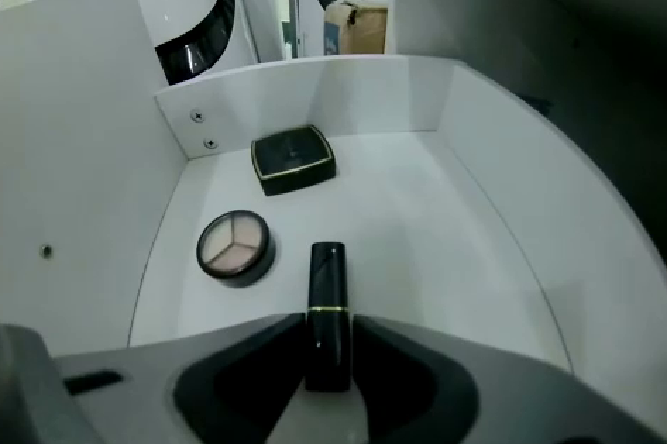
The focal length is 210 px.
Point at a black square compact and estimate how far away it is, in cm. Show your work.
Position in the image: (291, 158)
Edges: (256, 170), (330, 148)
Apparent size = √((330 − 256)² + (170 − 148)²) = 77 px
True size ≈ 6.3 cm
Distance = focal length × true size ÷ apparent size = 210 × 6.3 ÷ 77 = 17.2 cm
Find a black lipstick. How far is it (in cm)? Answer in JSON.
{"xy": [327, 285], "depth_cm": 12.1}
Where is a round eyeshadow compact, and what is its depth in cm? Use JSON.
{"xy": [237, 245], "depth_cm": 12.5}
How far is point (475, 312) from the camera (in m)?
0.107
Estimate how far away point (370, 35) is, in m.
0.177
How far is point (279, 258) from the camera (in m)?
0.136
